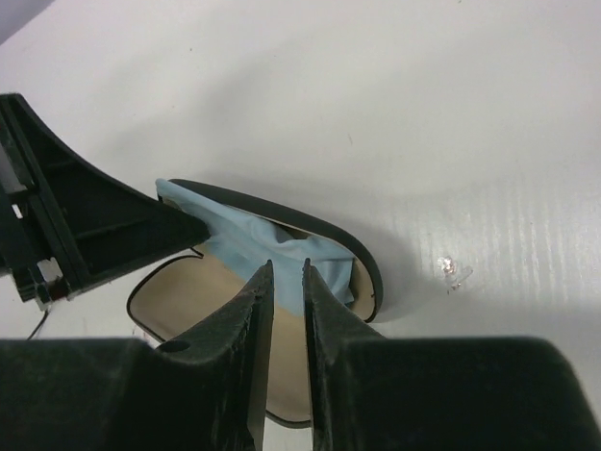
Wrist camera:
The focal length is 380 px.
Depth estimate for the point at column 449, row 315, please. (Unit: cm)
18.2 cm

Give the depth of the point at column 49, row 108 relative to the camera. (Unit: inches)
17.6 in

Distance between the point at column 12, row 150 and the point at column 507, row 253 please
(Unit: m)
0.232 m

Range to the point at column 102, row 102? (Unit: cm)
38.2 cm

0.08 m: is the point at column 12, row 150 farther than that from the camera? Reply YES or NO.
YES

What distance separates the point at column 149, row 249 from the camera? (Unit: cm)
21.3 cm

